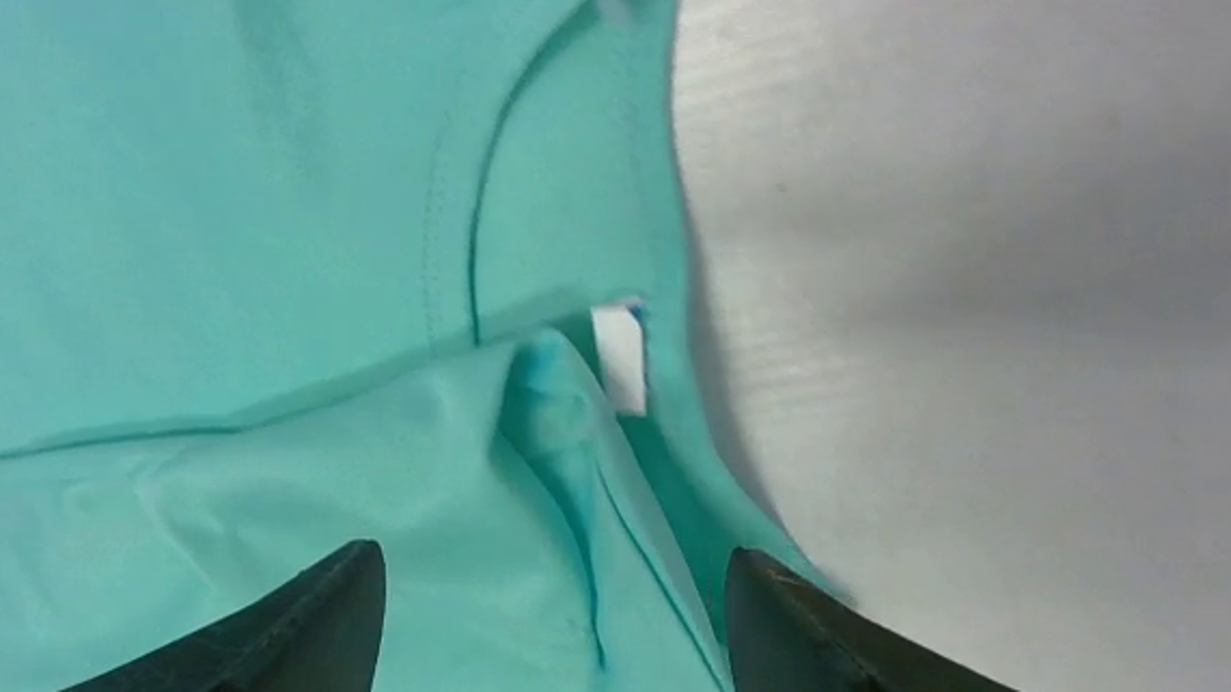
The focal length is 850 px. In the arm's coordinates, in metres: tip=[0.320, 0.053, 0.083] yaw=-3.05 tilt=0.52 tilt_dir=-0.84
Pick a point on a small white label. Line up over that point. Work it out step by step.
Small white label: at (621, 352)
Where the gripper would land: (662, 393)
Gap right in the picture ~ -0.011 m
Gap up in the picture ~ 0.010 m
Picture right, in the arm's axes = (cos(yaw), sin(yaw)) = (cos(-3.05), sin(-3.05)) = (-0.996, -0.091)
Picture up, in the arm's axes = (-sin(yaw), cos(yaw)) = (0.091, -0.996)
Move = gap right * picture right + gap up * picture up = -0.011 * (-0.996, -0.091) + 0.010 * (0.091, -0.996) = (0.012, -0.009) m
Target = tip + move = (0.320, 0.053) + (0.012, -0.009) = (0.332, 0.044) m
Distance to move = sqrt(0.012**2 + (-0.009)**2) = 0.015 m
Lined up to begin with (within 0.02 m)? 0.015 < 0.02, so yes
